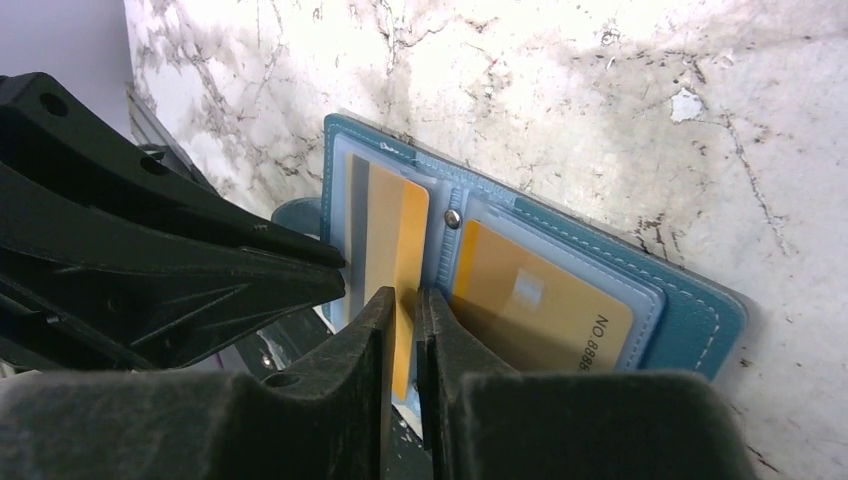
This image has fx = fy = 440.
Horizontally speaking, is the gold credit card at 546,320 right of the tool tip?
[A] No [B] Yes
B
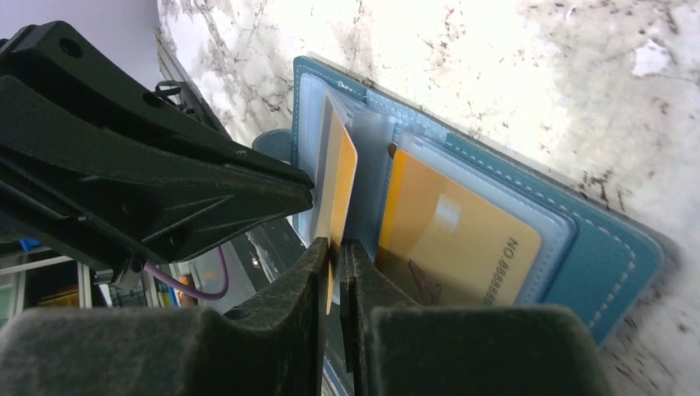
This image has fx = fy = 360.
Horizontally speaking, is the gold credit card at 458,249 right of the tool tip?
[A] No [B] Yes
B
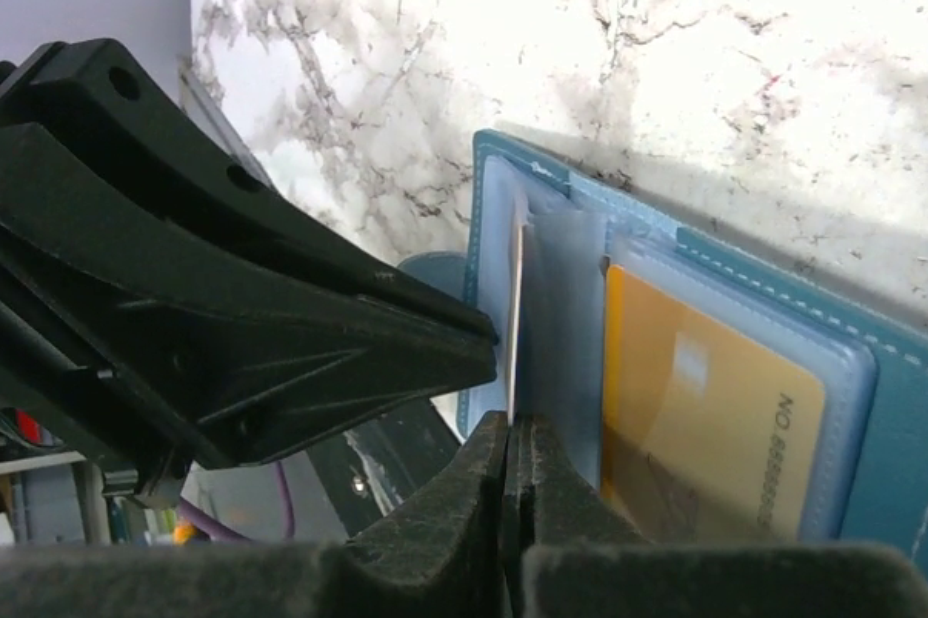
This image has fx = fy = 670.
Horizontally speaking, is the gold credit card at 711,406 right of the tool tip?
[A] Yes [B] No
A
